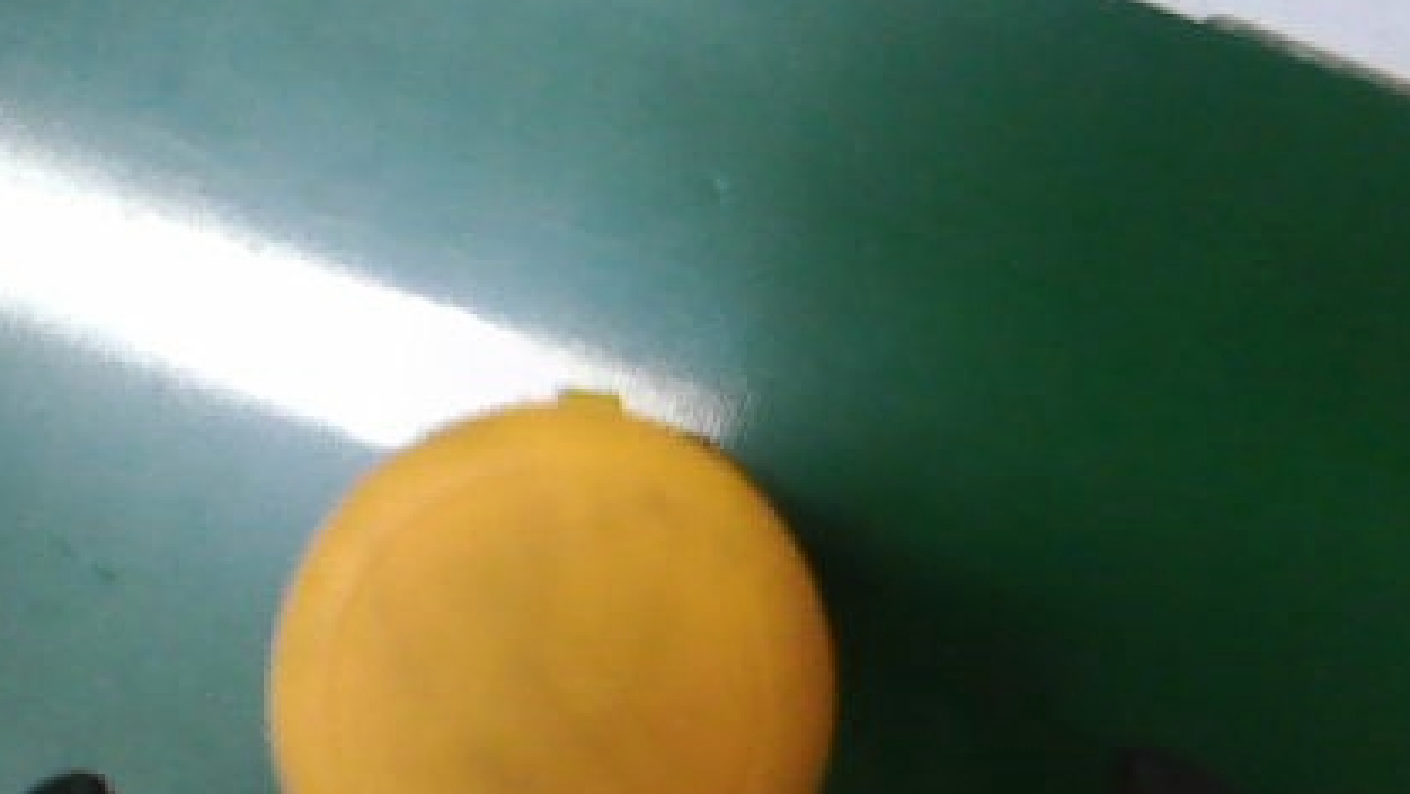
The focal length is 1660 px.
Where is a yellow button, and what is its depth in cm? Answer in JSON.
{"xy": [556, 687], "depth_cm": 13.0}
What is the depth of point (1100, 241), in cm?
18.4
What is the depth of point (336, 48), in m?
0.187
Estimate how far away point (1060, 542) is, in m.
0.183
